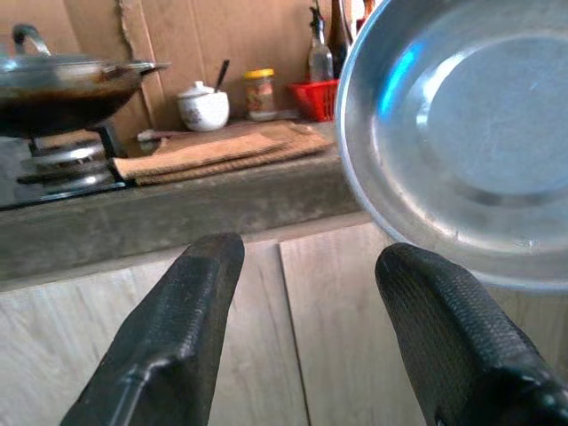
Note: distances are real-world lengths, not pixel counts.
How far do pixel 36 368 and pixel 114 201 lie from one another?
0.287 meters

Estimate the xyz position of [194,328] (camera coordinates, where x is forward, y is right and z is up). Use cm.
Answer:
(6.0, -1.5, -1.9)

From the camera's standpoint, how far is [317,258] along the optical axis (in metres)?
0.506

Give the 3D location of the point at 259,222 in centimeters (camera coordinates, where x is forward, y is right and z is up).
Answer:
(47.5, -3.5, -1.2)

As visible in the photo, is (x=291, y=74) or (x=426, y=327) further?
(x=291, y=74)

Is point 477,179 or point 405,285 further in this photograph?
point 477,179

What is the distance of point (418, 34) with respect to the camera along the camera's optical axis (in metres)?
0.201

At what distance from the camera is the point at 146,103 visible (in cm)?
92.2

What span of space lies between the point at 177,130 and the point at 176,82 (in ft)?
0.394

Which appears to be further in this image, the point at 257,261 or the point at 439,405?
the point at 257,261

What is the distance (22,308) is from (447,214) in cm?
52.8

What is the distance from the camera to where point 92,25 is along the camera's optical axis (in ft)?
2.776

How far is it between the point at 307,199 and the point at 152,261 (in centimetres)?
21.9

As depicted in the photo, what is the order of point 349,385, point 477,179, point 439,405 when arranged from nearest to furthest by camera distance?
point 439,405 → point 477,179 → point 349,385

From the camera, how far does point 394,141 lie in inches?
8.42

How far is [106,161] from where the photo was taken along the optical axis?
653 mm

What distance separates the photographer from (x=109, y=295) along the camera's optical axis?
48.3cm

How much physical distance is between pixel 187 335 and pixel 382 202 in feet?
0.538

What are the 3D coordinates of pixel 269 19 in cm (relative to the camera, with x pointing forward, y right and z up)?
(90.5, -4.2, 48.7)

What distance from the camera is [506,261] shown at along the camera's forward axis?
0.592ft

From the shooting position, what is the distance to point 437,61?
0.203 metres

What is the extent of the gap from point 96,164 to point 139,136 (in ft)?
0.801

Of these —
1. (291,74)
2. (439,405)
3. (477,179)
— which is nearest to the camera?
(439,405)
